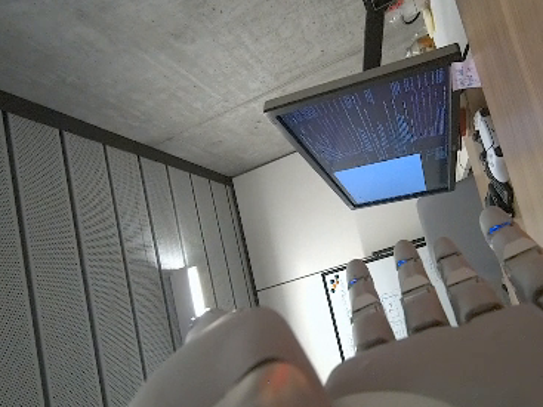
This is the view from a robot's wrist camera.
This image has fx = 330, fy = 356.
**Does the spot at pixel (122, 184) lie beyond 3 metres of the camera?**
No.

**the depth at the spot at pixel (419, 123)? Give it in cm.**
Approximately 68.9 centimetres.

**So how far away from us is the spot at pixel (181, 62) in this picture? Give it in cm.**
Approximately 158.4 centimetres.

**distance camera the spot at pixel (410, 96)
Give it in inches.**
Approximately 24.1 inches.

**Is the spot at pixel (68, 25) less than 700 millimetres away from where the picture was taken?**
No.

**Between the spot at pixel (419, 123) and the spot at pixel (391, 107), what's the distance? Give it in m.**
Approximately 0.097 metres.

